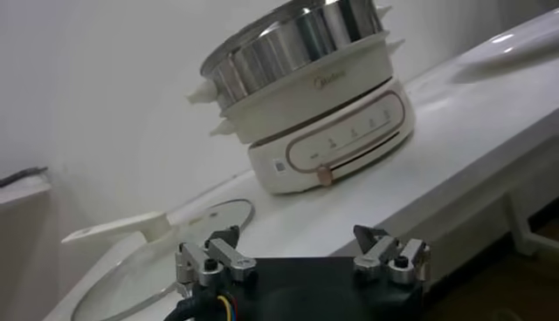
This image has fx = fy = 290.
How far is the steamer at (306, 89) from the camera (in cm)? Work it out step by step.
Actual span ≈ 22.2 cm
Endpoints: (264, 16), (353, 171)
Apparent span = √((353 - 264)² + (171 - 16)²) = 179 px
Distance = focal length × actual span / apparent span = 290 × 22.2 / 179 = 36.0 cm
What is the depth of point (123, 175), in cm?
78.3
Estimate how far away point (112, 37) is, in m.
0.74
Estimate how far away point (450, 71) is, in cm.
75.1
